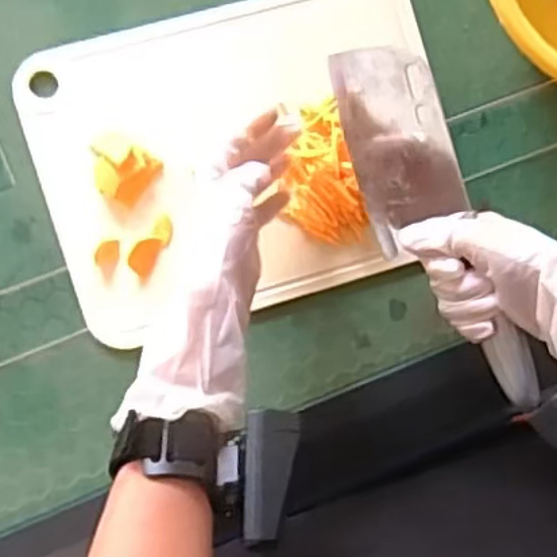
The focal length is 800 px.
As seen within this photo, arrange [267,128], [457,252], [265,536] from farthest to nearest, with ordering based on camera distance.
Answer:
[267,128], [457,252], [265,536]

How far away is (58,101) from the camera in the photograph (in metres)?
0.595

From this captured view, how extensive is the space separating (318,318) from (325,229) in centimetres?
6.8

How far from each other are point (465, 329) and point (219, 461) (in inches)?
6.83

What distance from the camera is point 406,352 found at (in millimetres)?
610

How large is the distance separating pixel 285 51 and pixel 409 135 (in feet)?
0.497

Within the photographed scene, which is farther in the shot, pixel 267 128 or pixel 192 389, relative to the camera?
pixel 267 128

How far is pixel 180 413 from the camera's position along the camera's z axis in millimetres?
408

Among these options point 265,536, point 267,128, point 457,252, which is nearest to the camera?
point 265,536

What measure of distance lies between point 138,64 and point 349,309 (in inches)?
9.29

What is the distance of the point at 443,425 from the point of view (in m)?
0.628

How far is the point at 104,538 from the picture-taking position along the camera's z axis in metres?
0.385

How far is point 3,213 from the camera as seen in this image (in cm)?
60.7

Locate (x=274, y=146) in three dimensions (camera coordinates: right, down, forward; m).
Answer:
(-0.001, -0.088, 0.537)

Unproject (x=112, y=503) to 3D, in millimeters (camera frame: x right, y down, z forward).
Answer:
(-76, 106, 397)

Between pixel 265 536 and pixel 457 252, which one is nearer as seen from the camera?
pixel 265 536

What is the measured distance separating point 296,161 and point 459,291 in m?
0.167

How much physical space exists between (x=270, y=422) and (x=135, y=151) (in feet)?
0.800

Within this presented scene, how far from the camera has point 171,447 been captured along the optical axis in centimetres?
40.1

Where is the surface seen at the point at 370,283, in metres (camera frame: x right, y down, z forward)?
(0.070, 0.004, 0.600)

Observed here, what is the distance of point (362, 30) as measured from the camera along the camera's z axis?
1.938 feet

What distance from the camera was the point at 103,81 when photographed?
23.48 inches

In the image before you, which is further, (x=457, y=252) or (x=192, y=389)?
(x=457, y=252)
